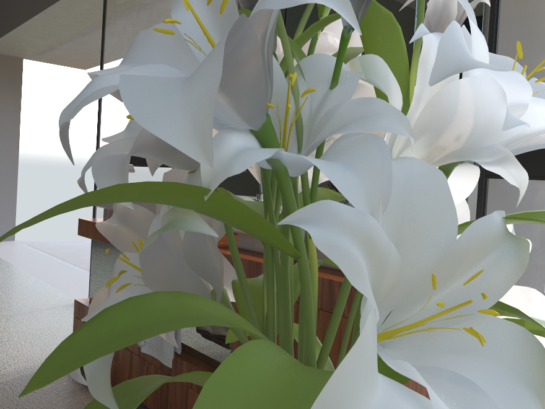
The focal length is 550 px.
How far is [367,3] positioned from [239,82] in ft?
0.42

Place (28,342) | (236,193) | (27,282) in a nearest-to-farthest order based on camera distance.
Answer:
(236,193) < (28,342) < (27,282)

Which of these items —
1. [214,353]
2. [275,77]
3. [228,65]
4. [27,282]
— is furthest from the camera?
[27,282]

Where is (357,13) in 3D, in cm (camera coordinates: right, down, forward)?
(6, -13, 38)

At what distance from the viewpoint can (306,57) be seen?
419mm

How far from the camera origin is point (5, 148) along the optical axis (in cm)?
698

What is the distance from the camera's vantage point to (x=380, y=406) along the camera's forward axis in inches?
10.5

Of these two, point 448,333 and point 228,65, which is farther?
point 448,333

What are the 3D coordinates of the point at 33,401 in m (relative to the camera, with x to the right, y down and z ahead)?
(-0.97, 0.79, 2.26)

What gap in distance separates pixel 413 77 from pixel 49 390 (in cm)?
238

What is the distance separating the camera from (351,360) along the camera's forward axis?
256mm

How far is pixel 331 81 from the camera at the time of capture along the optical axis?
0.41m

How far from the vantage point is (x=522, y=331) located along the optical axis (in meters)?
0.35

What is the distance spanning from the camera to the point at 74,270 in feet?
17.2

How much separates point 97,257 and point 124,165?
2.41 m

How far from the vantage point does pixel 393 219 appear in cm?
34

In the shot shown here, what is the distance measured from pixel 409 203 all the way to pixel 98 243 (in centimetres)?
248

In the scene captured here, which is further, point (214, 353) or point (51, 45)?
point (51, 45)

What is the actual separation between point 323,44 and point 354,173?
26 centimetres

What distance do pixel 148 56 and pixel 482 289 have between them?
0.28 m

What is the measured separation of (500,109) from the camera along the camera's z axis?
360 mm

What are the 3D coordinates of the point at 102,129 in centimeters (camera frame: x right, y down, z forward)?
(-192, -84, 624)

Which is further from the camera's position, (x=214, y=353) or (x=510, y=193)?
(x=510, y=193)
